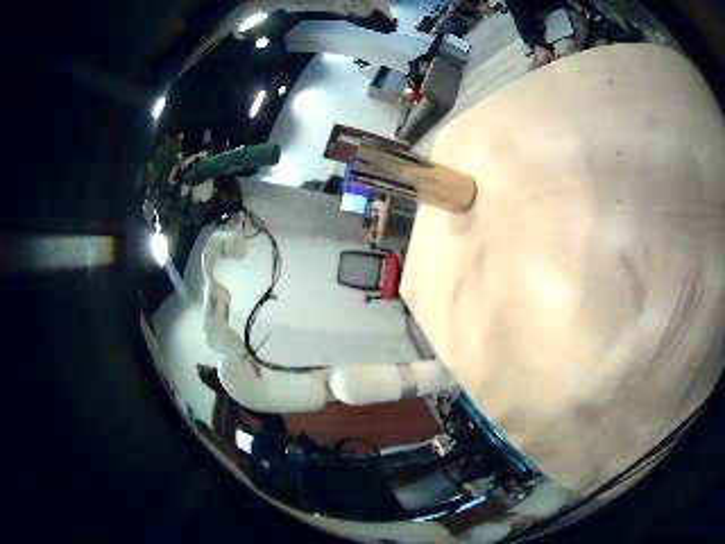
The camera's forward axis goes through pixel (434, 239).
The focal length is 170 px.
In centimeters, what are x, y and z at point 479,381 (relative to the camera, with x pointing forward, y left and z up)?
(26.9, -8.7, -28.3)

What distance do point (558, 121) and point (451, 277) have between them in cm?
40.9

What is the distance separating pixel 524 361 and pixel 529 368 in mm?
13

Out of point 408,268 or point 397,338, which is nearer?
point 408,268

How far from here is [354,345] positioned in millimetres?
1603

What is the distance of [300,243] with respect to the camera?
1.936m

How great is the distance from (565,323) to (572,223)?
137mm

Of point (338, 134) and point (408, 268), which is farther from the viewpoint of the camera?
point (338, 134)

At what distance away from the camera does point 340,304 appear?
6.180 ft

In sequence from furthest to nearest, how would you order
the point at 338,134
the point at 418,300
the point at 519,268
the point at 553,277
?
the point at 338,134 > the point at 418,300 > the point at 519,268 > the point at 553,277

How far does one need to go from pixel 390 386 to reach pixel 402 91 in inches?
176.13

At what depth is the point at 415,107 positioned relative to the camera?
8.573ft

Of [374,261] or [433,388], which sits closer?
[433,388]

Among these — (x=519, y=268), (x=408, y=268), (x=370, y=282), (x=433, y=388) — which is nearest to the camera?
(x=519, y=268)

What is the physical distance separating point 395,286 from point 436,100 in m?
2.632

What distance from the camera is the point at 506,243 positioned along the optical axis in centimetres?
29.8

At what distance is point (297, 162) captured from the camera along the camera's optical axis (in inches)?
110.08

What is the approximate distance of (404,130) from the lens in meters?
3.110

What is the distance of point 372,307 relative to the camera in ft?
6.946

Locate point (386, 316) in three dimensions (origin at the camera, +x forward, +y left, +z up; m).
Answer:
(2.132, 0.666, -1.039)

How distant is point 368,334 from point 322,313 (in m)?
0.595

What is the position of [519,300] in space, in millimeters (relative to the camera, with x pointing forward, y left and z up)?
(249, -137, -99)

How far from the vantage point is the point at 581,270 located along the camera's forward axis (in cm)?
17.6
